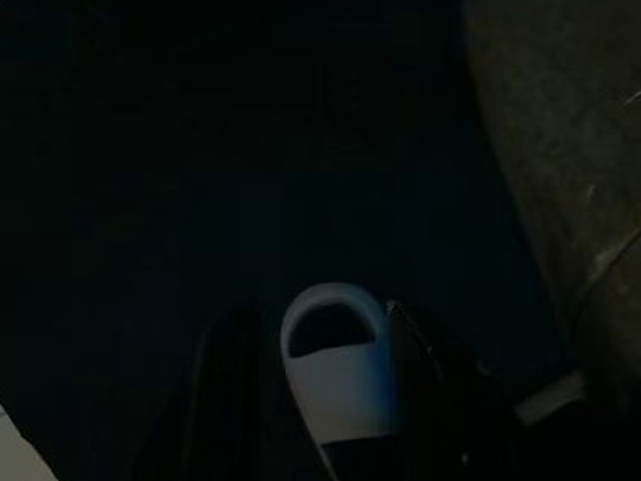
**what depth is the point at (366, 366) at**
49.2 centimetres

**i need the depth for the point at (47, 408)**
61.2 centimetres

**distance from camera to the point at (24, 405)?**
61.8 centimetres

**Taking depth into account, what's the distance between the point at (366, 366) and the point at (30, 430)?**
34.3 centimetres

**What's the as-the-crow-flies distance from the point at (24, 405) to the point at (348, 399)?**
32.5 centimetres

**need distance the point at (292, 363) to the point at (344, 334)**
4.5 centimetres

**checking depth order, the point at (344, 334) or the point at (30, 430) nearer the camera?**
the point at (344, 334)

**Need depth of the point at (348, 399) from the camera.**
48.9 centimetres

